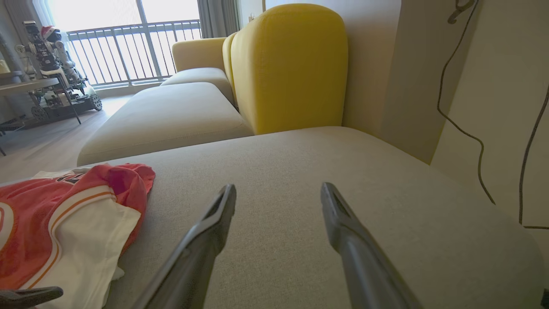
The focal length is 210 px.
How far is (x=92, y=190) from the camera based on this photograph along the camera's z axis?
0.22 m

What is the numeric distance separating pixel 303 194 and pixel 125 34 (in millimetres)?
3614

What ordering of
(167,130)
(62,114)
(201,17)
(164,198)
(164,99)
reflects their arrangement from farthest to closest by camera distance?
(201,17) → (62,114) → (164,99) → (167,130) → (164,198)

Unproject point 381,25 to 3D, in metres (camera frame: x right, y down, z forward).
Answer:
(0.246, -0.294, 0.478)

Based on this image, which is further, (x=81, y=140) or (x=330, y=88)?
(x=81, y=140)

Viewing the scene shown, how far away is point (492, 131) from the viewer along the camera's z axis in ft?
1.52

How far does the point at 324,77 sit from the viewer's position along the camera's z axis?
0.61 meters

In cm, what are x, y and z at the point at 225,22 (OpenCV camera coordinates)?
(-65.8, -178.1, 285.0)

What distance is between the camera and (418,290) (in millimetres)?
194

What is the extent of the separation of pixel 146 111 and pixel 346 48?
0.79m

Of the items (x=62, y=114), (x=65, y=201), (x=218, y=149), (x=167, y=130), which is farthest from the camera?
(x=62, y=114)

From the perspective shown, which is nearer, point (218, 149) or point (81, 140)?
point (218, 149)

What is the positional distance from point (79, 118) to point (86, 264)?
2673mm

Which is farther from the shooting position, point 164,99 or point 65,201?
point 164,99

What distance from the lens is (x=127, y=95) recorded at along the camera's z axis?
117.21 inches

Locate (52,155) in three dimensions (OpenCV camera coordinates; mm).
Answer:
(-1500, 8, 1377)

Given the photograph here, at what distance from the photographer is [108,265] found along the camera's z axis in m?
0.19

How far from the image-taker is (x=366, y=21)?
518 millimetres

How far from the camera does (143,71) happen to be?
302.8 centimetres

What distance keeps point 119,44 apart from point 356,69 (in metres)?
3.46

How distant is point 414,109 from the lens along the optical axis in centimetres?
54.1

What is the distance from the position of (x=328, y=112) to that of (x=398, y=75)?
8.56 inches

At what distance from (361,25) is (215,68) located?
186.5 cm
